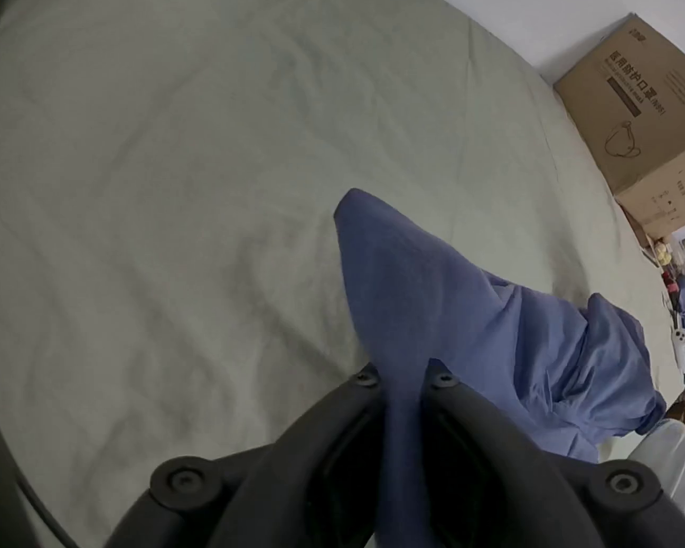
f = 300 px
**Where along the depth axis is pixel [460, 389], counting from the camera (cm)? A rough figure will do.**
Roughly 8 cm.

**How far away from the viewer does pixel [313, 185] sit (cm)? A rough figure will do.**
Around 20 cm.

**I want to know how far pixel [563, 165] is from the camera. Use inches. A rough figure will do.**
Depth: 18 in.

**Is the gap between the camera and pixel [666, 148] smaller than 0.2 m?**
no

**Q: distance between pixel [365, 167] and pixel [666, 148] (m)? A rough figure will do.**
The distance is about 0.90 m.

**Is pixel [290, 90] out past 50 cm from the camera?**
no

